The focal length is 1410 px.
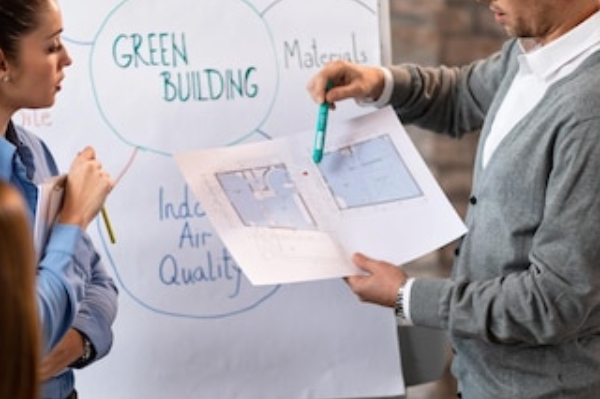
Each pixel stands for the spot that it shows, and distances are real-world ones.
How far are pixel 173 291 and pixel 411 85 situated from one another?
54 cm

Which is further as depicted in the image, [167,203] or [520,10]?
[167,203]

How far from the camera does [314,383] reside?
2475 mm

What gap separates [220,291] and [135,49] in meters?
0.45

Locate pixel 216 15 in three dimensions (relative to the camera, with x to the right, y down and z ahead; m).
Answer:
(-0.15, -0.33, 2.50)

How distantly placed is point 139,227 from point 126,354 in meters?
0.22

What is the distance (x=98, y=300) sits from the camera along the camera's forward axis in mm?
2110

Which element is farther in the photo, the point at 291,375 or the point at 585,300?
the point at 291,375

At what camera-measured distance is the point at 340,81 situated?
2372 mm

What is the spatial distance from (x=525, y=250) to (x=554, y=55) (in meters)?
0.29

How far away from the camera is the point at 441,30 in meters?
3.73

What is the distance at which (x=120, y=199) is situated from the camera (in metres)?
2.43

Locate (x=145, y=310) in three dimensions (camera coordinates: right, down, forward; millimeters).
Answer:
(-269, 192, 2437)

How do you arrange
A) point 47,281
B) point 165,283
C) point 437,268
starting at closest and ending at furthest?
1. point 47,281
2. point 165,283
3. point 437,268

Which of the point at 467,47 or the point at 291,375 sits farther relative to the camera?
the point at 467,47

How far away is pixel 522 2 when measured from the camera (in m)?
2.06

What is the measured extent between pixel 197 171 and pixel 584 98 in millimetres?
618

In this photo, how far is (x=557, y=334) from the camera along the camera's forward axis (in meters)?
1.98

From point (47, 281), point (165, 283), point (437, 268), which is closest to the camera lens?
point (47, 281)

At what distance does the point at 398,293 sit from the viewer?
7.00 ft

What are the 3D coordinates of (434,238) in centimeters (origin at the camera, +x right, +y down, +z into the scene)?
(21, 6, 220)

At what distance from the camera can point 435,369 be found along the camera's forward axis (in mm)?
2672

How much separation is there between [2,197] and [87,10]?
4.14 ft
